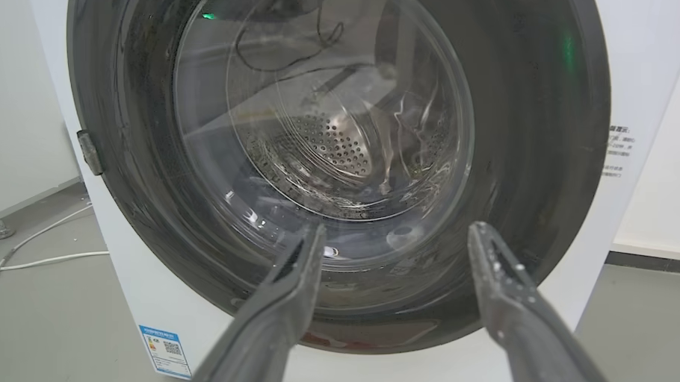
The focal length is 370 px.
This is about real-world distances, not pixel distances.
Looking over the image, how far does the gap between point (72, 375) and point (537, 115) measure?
864mm

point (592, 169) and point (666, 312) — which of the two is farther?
point (666, 312)

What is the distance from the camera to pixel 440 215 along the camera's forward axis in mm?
349

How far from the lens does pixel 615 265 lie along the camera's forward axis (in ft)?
2.81

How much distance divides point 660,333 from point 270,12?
0.92 meters

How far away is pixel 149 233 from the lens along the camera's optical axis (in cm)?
44.9

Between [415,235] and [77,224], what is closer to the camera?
[415,235]

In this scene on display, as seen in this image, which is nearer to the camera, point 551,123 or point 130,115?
point 551,123

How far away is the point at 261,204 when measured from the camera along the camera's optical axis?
0.45 metres

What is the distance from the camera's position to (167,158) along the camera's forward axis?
413mm

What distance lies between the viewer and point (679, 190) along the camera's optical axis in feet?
2.35

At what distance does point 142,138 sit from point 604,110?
1.371ft

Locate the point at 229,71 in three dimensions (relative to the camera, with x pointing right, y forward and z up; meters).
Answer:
(-0.110, 0.396, 0.119)

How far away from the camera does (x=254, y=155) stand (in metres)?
0.44

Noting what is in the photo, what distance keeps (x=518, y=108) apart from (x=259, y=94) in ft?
0.86

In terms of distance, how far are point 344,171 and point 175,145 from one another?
0.17 metres

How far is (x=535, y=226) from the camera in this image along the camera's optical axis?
0.28 m

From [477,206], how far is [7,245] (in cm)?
129.3

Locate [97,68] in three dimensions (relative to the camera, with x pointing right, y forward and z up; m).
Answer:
(-0.227, 0.380, 0.115)

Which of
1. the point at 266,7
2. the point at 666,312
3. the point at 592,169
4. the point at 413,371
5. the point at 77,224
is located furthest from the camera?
the point at 77,224

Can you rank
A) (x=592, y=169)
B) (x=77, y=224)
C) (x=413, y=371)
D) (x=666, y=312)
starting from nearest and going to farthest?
1. (x=592, y=169)
2. (x=413, y=371)
3. (x=666, y=312)
4. (x=77, y=224)

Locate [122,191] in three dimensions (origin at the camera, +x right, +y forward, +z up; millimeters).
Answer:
(-236, 432, -1)

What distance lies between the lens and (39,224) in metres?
1.18
